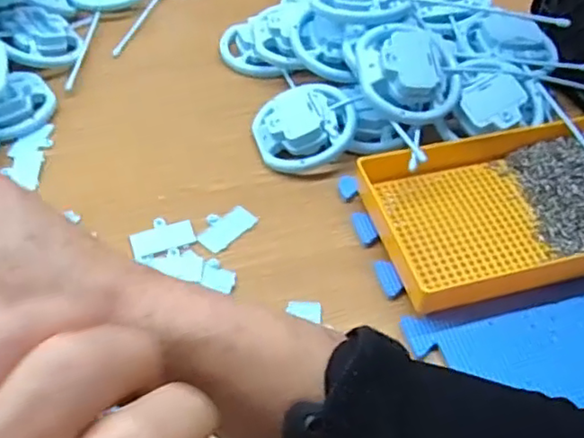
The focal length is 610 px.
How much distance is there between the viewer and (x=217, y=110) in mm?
670

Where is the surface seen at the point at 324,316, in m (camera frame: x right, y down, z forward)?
(0.026, 0.077, 0.484)

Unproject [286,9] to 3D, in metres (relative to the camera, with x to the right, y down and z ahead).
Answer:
(-0.007, -0.236, 0.690)

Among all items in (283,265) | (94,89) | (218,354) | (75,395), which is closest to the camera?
(75,395)

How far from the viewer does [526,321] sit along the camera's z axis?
47.0cm

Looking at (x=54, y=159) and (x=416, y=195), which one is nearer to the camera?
(x=416, y=195)

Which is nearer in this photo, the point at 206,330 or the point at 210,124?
the point at 206,330

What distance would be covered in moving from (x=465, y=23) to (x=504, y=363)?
39.6cm

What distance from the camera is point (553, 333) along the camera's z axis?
46.3 centimetres

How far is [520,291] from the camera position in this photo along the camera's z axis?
0.48 meters

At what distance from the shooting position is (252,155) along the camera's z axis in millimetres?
610

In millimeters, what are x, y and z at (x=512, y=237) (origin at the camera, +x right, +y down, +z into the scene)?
(186, 16, 519)

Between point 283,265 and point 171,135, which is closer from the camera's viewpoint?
point 283,265

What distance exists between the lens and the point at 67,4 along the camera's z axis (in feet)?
2.53

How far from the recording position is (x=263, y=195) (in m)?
0.57

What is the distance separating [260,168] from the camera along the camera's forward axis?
595 mm

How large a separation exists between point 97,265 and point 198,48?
23.35 inches

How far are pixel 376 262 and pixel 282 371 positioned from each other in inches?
12.65

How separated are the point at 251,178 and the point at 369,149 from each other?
0.389 ft

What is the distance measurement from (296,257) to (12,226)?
0.34 m

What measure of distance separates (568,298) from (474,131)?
18.4cm

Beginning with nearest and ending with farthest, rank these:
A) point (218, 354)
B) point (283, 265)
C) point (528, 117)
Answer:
1. point (218, 354)
2. point (283, 265)
3. point (528, 117)

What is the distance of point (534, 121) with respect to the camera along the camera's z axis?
23.60 inches
